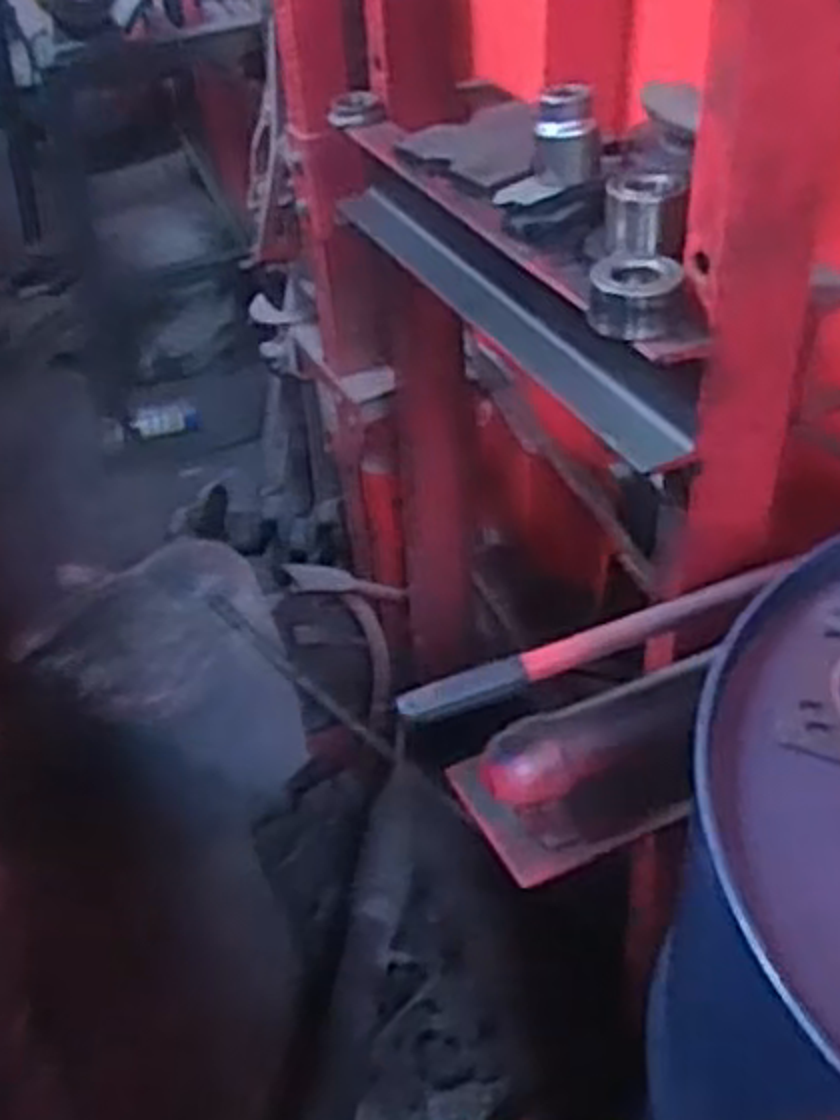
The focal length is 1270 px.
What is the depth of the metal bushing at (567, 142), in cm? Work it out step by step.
Endpoints: (567, 83), (567, 189)
Physical span ~ 8.1 cm
Span in pixels = 189 - 83 = 106 px
Distance = focal length * physical span / span in pixels = 1270 * 8.1 / 106 = 97.0 cm
